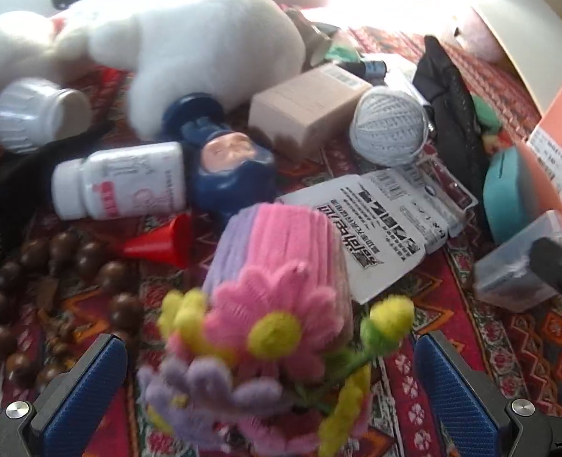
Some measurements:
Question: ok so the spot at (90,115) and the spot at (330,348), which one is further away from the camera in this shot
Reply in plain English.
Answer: Of the spot at (90,115) and the spot at (330,348), the more remote from the camera is the spot at (90,115).

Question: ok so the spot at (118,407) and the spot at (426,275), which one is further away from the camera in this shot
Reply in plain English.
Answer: Of the spot at (118,407) and the spot at (426,275), the more remote from the camera is the spot at (426,275).

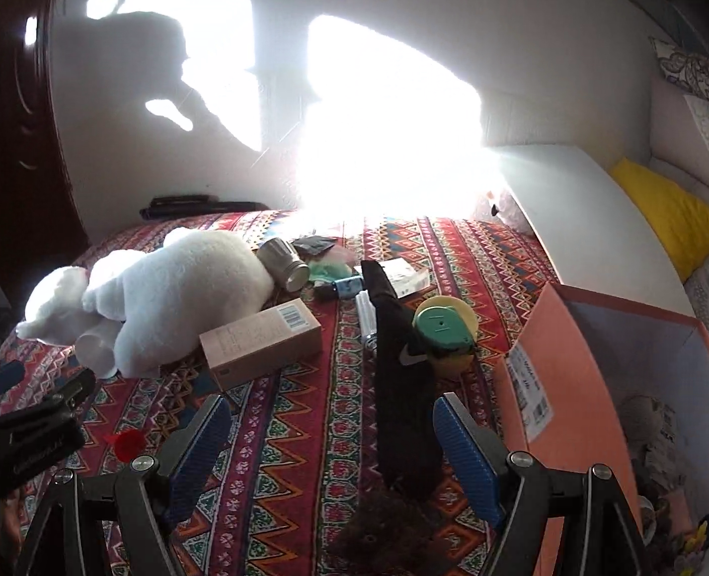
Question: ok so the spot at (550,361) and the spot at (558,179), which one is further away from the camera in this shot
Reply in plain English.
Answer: Of the spot at (550,361) and the spot at (558,179), the more remote from the camera is the spot at (558,179).

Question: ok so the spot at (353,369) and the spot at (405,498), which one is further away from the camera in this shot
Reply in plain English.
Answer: Of the spot at (353,369) and the spot at (405,498), the more remote from the camera is the spot at (353,369).

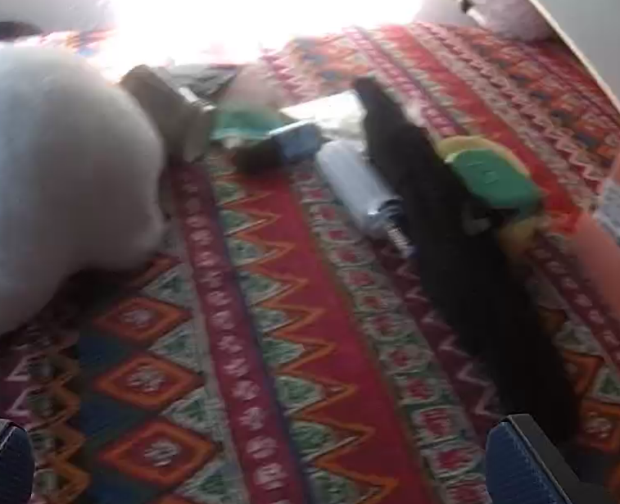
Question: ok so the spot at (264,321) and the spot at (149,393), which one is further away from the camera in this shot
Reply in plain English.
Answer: Of the spot at (264,321) and the spot at (149,393), the more remote from the camera is the spot at (264,321).

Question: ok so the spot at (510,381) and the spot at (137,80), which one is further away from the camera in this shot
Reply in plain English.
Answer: Of the spot at (510,381) and the spot at (137,80), the more remote from the camera is the spot at (137,80).

